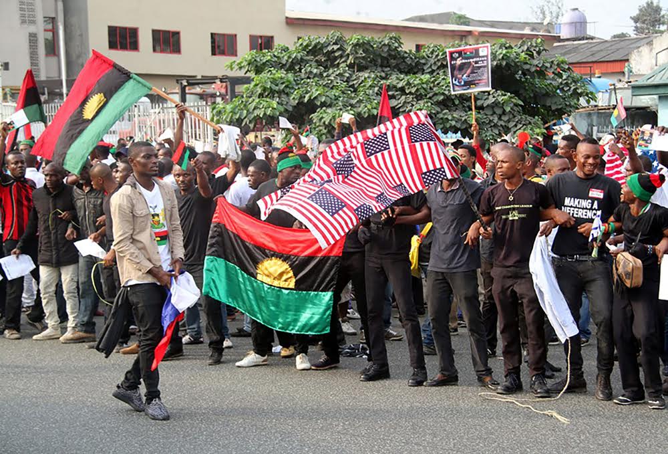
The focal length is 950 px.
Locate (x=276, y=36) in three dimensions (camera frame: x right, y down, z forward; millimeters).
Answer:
(-3209, -10697, 53406)

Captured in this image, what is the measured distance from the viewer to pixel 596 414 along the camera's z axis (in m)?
7.23

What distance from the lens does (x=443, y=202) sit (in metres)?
8.34

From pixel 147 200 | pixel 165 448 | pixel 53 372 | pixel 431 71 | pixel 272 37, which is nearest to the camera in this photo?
pixel 165 448

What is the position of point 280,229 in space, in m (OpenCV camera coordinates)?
(-0.52, 0.02, 9.38)

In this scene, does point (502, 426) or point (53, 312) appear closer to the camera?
point (502, 426)

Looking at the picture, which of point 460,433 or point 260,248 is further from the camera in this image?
point 260,248

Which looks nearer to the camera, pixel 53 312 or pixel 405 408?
pixel 405 408

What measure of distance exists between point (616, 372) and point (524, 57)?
12.7m

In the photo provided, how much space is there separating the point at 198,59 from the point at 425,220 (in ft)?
149

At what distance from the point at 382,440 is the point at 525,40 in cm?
1668

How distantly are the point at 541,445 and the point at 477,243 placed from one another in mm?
2132

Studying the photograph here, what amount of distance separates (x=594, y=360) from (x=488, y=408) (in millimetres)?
2218

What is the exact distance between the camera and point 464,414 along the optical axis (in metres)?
7.29

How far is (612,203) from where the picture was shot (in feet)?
25.6

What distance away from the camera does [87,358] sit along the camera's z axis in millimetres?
9766

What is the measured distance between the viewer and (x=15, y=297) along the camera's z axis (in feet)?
36.5

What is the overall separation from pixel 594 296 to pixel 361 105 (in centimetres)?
1214

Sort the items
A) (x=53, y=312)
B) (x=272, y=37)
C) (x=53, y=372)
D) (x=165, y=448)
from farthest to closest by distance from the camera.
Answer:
(x=272, y=37), (x=53, y=312), (x=53, y=372), (x=165, y=448)

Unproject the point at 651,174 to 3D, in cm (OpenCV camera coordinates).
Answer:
(250, -42, 749)

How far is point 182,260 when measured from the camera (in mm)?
7820

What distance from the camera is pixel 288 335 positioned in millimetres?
9773

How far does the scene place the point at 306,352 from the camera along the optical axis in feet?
30.8
